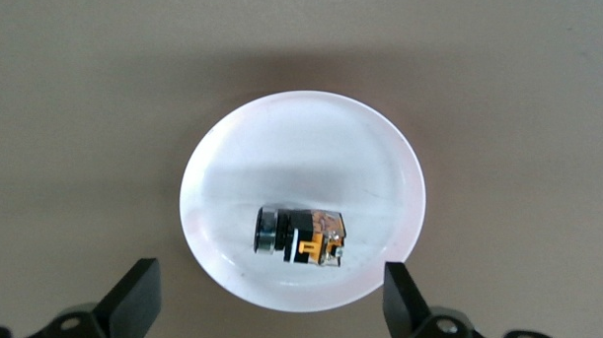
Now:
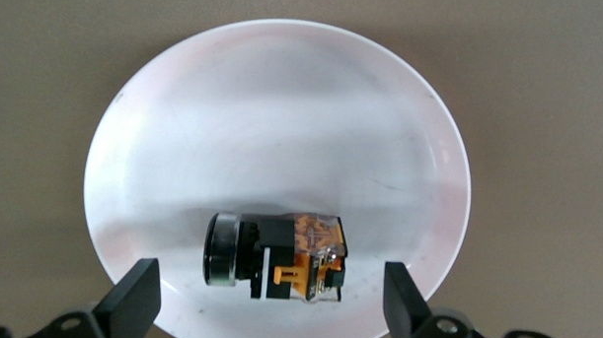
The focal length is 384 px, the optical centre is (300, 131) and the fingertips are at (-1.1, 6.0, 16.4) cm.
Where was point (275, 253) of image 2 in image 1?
[301, 233]
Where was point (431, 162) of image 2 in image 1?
[402, 180]
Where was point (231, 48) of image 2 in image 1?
[278, 104]
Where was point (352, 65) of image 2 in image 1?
[354, 118]
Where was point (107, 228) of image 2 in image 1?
[189, 213]
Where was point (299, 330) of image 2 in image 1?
[312, 286]
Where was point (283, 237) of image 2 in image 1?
[306, 225]
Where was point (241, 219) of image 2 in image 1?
[278, 211]
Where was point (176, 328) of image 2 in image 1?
[227, 284]
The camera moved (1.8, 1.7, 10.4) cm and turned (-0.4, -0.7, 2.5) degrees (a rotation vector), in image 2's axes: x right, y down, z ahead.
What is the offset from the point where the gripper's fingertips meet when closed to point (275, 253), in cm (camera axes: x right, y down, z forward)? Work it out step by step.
Match in image 1: (301, 233)
Lens distortion: small
With the camera's turn undone = (301, 233) rotated by (0.4, 0.7, -2.5) degrees = (310, 230)
Disparity in x = 310 − 275 = 35 px
Pixels from centre = 310 − 300 = 10 px
Depth = (focal length × move right − pixels from centre × move ahead) / disparity = (384 × 1.8 − 10 × 10.4) / 35 = (691.2 − 104) / 35 = 587.2 / 35 = 16.8 cm
Right of the camera = (x − centre x) × depth / focal length = (275 − 300) × 16.8 / 384 = -1.1 cm
Down from the camera = (y − centre y) × depth / focal length = (253 − 131) × 16.8 / 384 = 5.3 cm
From the fingertips = (right, down, depth) − fingertips = (-1.1, 5.3, 16.8) − (-1.1, 6.0, 16.4) = (0.0, -0.7, 0.4) cm
Between the fingers? yes
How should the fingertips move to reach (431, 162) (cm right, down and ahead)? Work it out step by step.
Match in image 1: (402, 180)
Lens distortion: small
With the camera's turn undone = (402, 180) rotated by (0.4, 0.7, -2.5) degrees = (409, 173)
Disparity in x = 409 − 431 = -22 px
Pixels from centre = 409 − 300 = 109 px
Depth = (focal length × move right − pixels from centre × move ahead) / disparity = (384 × 1.8 − 109 × 10.4) / (-22) = (691.2 − 1133.6) / (-22) = -442.4 / (-22) = 20.1 cm
Right of the camera = (x − centre x) × depth / focal length = (431 − 300) × 20.1 / 384 = 6.9 cm
Down from the camera = (y − centre y) × depth / focal length = (162 − 131) × 20.1 / 384 = 1.6 cm
From the fingertips = (right, down, depth) − fingertips = (6.9, 1.6, 20.1) − (-1.1, 6.0, 16.4) = (8.0, -4.4, 3.7) cm
Between the fingers? no
